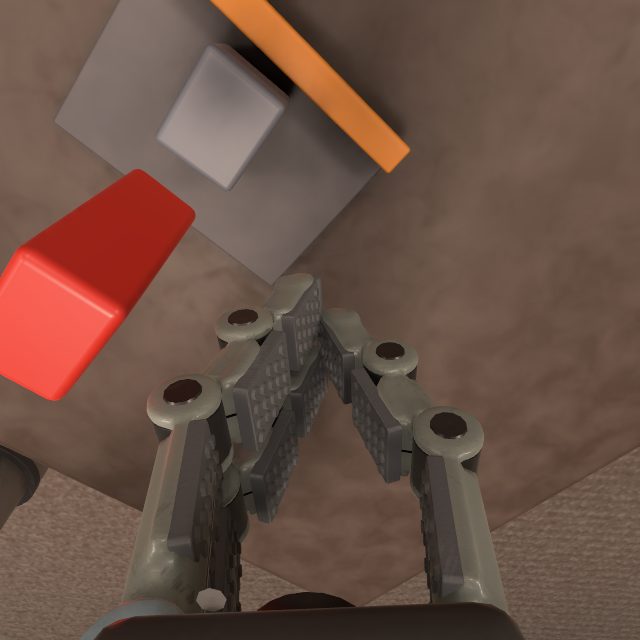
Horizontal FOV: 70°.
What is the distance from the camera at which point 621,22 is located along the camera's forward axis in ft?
0.909

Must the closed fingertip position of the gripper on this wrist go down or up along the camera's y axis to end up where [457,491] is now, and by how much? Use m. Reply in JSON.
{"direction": "down", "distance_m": 0.024}

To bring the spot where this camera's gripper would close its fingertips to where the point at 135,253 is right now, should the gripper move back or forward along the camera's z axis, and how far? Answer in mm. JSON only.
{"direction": "back", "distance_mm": 34}

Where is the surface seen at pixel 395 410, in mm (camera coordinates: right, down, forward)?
(17, 21, 104)

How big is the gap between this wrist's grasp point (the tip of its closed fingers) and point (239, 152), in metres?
0.156

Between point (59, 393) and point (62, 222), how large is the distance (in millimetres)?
39

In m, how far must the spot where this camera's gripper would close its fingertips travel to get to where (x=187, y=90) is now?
0.173

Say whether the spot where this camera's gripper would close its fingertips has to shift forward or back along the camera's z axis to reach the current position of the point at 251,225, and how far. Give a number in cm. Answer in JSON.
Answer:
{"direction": "forward", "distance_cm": 18.3}

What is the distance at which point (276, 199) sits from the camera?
31.9cm

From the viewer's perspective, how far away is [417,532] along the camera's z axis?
0.534m

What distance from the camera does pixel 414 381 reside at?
0.391 feet

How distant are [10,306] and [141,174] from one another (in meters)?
0.065

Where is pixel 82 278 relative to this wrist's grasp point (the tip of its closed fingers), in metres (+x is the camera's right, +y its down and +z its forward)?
(-0.049, -0.016, -0.053)

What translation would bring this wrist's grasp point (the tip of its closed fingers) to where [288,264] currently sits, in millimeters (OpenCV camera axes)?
(-24, -50, 199)

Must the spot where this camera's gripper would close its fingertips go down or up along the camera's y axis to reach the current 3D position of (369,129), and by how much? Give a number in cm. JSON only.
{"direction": "up", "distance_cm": 12.3}

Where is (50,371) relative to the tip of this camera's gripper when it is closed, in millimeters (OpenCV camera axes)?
(-60, 3, -44)

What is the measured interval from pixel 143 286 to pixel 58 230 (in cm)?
2.1

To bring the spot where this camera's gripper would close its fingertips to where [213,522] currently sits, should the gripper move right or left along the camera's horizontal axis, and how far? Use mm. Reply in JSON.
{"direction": "left", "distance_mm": 19}

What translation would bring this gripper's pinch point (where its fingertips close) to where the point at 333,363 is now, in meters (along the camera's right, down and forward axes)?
(0.004, 0.005, -0.011)

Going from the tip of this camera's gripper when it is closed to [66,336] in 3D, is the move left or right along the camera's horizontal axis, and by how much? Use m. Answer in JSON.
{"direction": "left", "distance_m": 0.054}
